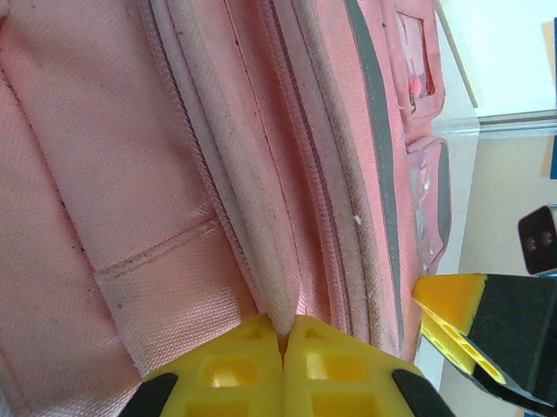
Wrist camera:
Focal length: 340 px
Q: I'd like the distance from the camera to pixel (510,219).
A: The distance from the camera to pixel (510,219) is 0.701 m.
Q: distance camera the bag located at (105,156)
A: The z-distance from the camera to the bag located at (105,156) is 0.080 m.
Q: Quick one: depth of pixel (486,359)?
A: The depth of pixel (486,359) is 0.170 m.
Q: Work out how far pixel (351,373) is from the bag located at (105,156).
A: The direct distance between pixel (351,373) and the bag located at (105,156) works out to 0.073 m.
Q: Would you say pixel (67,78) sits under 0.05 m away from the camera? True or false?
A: false
